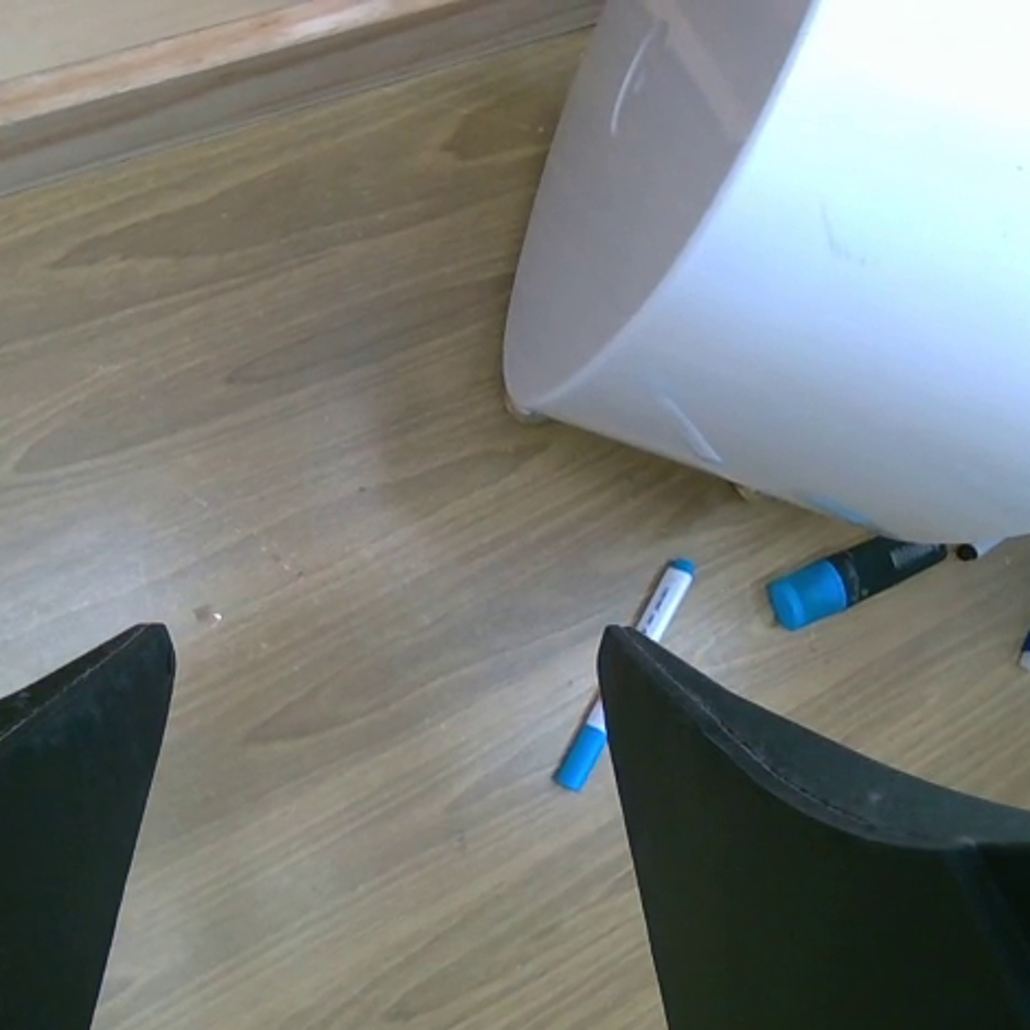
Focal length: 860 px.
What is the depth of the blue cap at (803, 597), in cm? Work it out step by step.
Actual size ≈ 3.7 cm
Edges: (774, 610), (842, 581)
Size in the image = √((842 − 774)² + (610 − 581)²) = 74 px
Depth = focal length × actual size / size in the image = 860 × 3.7 / 74 = 43.0 cm
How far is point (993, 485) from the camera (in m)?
0.261
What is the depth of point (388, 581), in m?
0.389
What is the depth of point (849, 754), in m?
0.088
